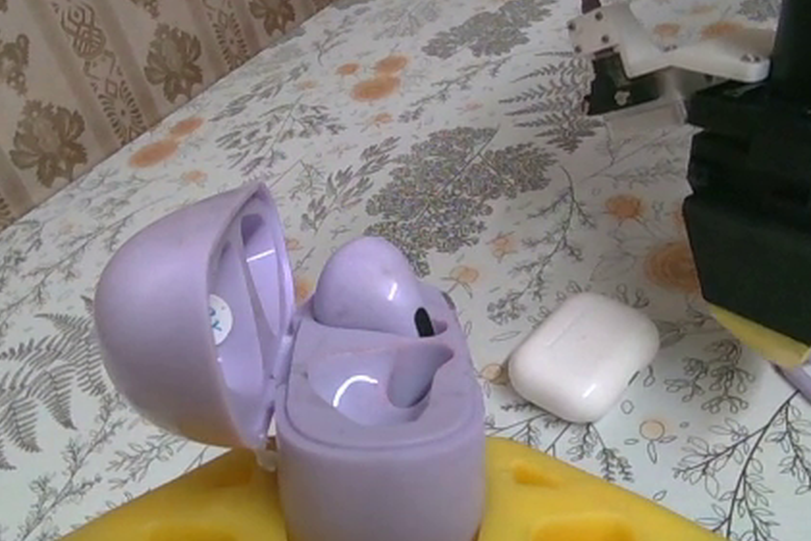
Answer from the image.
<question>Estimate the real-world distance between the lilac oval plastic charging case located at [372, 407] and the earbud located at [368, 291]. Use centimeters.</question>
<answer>1.7 cm or so.</answer>
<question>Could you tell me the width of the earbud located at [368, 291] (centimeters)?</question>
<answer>Something like 1.2 cm.</answer>
